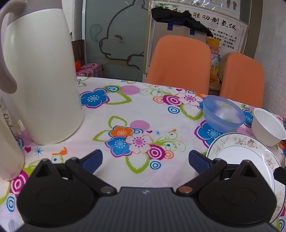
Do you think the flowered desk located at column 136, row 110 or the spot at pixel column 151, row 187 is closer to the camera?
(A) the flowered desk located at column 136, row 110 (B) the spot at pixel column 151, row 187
B
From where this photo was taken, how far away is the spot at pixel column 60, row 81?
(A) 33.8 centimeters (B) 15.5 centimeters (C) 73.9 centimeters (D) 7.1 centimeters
B
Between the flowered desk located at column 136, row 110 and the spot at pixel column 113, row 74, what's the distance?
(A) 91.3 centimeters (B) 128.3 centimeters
B
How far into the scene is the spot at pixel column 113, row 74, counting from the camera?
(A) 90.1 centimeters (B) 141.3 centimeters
B
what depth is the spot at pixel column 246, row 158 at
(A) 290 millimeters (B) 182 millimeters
B
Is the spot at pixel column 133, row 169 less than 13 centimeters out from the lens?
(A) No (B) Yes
A
